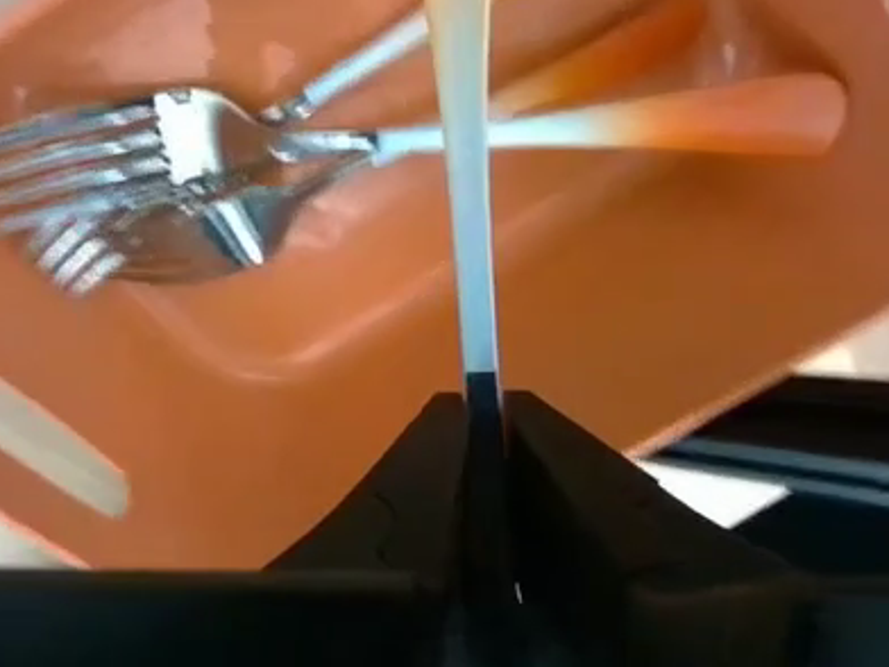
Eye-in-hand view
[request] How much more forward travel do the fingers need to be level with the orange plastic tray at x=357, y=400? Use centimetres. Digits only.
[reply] 9.6
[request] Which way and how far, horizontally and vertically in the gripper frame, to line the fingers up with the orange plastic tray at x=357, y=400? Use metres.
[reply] left: 0.026 and down: 0.048
